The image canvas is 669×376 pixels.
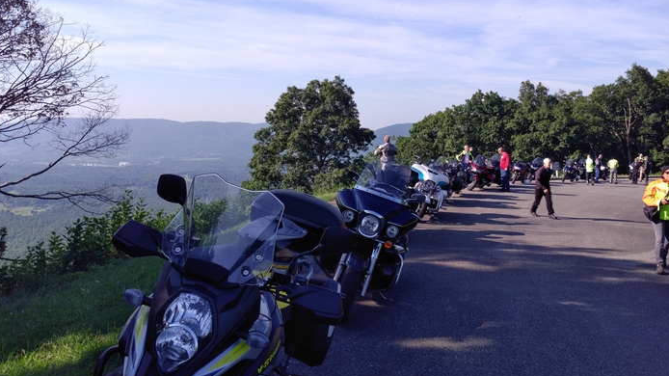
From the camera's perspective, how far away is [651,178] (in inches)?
1347

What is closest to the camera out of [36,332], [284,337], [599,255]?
[284,337]

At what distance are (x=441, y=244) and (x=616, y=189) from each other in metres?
18.4

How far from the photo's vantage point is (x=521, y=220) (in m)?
13.0

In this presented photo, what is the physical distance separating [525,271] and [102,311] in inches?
230

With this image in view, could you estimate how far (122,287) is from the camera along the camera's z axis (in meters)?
6.11

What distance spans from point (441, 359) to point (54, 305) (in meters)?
4.07

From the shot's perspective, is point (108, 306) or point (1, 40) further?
point (1, 40)

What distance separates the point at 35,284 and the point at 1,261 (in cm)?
144

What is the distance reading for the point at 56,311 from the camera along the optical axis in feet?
17.4

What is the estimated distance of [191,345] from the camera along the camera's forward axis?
2.12 metres

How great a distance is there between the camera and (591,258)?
8.78 meters

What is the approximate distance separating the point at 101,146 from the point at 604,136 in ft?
181

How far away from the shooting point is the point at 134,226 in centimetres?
283

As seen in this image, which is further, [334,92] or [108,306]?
[334,92]

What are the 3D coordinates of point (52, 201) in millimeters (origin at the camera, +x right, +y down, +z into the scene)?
(-6538, 322, 12080)

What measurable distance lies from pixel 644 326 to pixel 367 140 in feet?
112

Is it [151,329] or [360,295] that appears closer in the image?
[151,329]

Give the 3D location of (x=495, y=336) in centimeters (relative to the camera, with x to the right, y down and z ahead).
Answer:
(163, 150, 513)

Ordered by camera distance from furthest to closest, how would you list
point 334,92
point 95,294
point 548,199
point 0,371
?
point 334,92
point 548,199
point 95,294
point 0,371

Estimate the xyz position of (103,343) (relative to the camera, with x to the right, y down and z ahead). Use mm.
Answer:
(-1940, 1310, 4381)

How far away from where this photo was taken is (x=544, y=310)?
19.5 ft

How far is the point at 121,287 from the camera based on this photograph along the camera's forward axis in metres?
6.12
